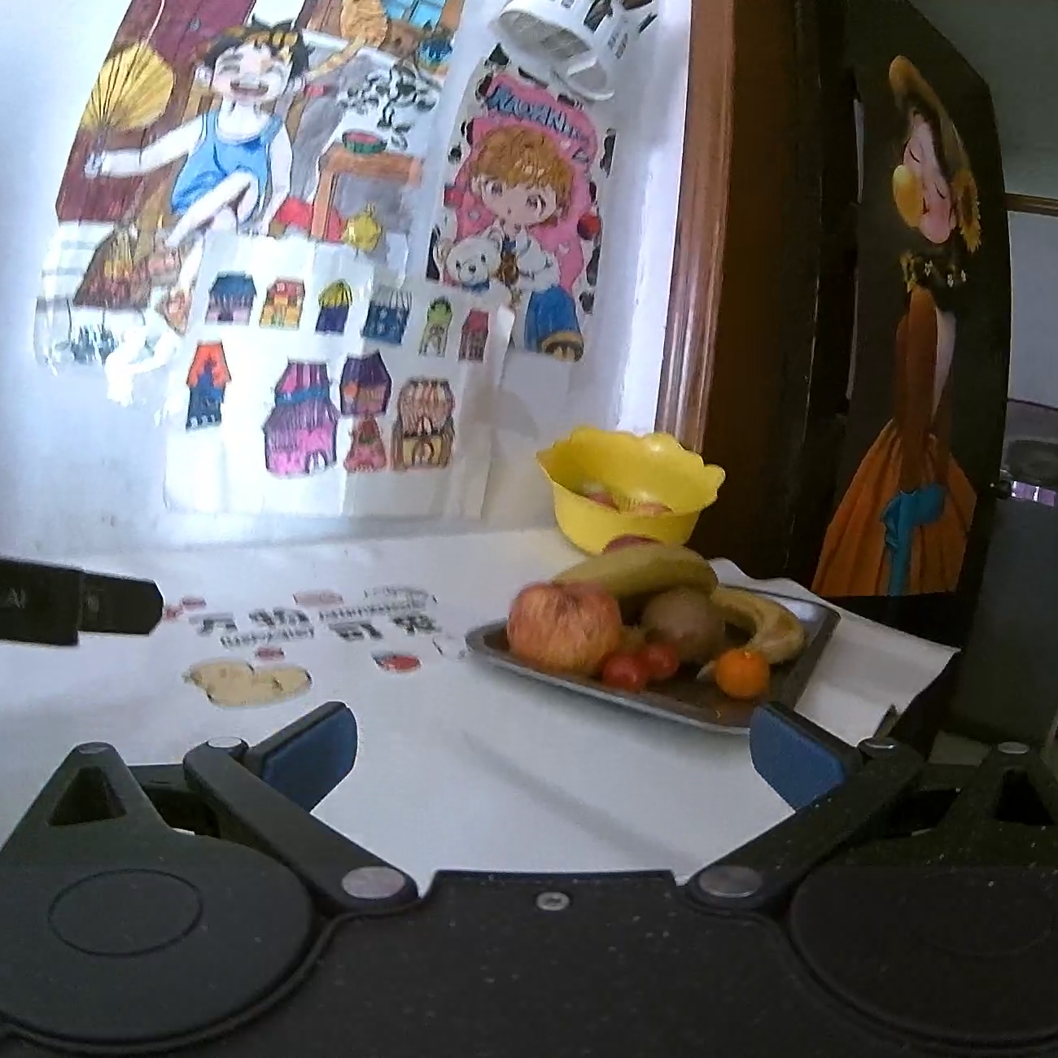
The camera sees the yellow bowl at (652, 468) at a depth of 789 millimeters.
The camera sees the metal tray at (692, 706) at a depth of 305 millimeters.
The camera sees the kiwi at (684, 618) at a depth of 383 millimeters.
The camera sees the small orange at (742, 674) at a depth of 345 millimeters.
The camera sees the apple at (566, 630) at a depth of 341 millimeters.
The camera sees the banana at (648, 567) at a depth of 405 millimeters.
